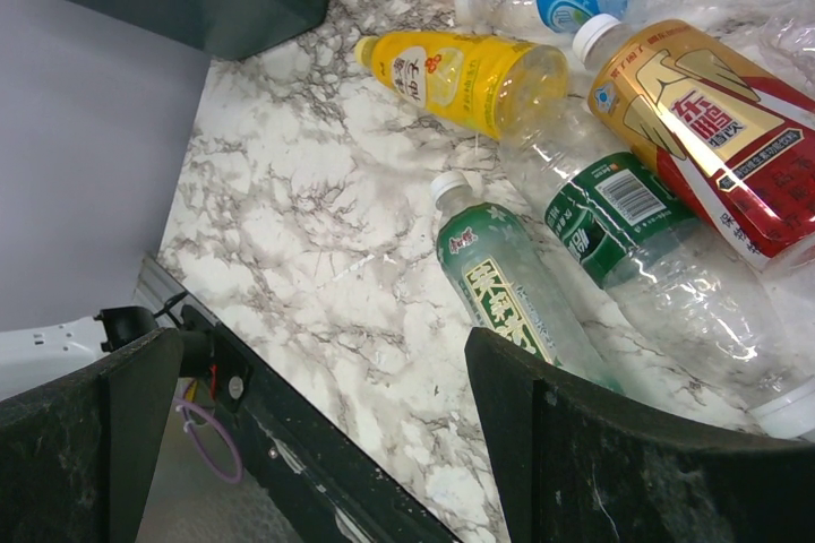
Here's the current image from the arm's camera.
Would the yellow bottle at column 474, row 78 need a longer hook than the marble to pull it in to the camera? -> no
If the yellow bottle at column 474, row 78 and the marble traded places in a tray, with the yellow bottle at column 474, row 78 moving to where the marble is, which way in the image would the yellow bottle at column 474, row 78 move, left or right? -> left
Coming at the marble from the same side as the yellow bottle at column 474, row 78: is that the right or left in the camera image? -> right
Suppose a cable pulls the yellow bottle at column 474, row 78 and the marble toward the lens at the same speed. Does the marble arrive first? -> no
